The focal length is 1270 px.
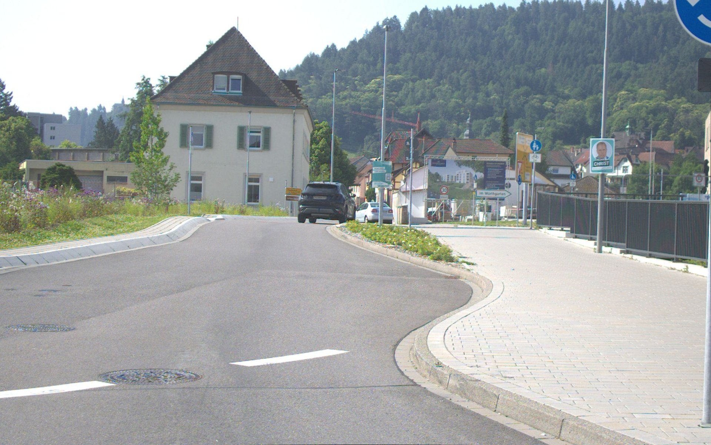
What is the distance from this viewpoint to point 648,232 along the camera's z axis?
93.3ft

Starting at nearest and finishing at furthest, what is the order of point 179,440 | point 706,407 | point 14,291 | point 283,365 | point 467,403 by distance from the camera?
point 179,440
point 706,407
point 467,403
point 283,365
point 14,291

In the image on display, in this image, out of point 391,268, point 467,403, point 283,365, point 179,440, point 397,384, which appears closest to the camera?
point 179,440

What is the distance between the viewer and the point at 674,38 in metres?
7.59

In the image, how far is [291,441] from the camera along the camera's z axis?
756cm

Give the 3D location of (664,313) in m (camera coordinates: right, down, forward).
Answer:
(3.64, 1.11, 14.83)

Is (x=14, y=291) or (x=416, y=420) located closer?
(x=416, y=420)

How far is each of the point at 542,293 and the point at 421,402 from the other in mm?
8625

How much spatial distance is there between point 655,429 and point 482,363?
114 inches

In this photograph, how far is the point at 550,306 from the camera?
15.7m

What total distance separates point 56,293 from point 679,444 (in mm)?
10403

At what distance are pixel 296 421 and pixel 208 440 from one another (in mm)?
816

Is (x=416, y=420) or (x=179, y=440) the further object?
(x=416, y=420)

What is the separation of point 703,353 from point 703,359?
56 centimetres

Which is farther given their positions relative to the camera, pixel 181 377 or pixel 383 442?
pixel 181 377

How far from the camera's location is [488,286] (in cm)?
2005

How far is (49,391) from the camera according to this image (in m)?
9.31

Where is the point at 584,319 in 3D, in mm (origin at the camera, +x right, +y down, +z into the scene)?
(2566, 1112, 14056)

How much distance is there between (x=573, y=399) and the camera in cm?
862

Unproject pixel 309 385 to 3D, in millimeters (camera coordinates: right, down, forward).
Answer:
(-341, 1293, 9890)

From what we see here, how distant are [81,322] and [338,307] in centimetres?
360

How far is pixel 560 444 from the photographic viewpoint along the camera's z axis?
7.65 metres

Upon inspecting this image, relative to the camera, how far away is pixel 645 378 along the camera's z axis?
9.81 metres
